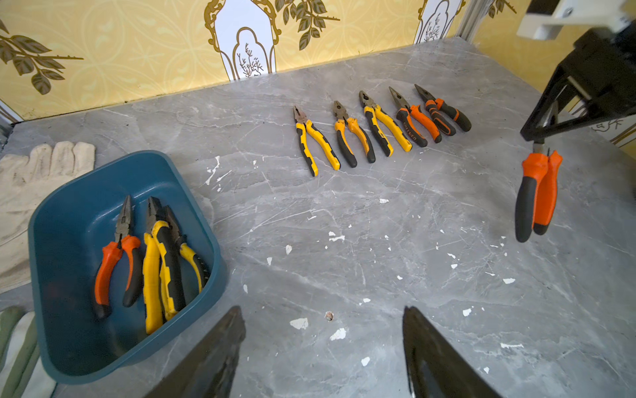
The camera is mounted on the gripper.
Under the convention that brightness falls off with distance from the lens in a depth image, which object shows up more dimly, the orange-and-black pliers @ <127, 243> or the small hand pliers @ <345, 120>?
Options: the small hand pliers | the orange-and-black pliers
the small hand pliers
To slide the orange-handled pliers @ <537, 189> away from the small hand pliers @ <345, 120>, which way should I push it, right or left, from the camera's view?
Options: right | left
right
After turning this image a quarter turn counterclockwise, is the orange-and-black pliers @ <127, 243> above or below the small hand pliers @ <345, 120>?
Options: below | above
below
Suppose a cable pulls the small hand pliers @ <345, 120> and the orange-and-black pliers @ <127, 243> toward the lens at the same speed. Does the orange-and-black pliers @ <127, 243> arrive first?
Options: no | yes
yes
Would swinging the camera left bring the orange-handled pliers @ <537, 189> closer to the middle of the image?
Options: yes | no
no
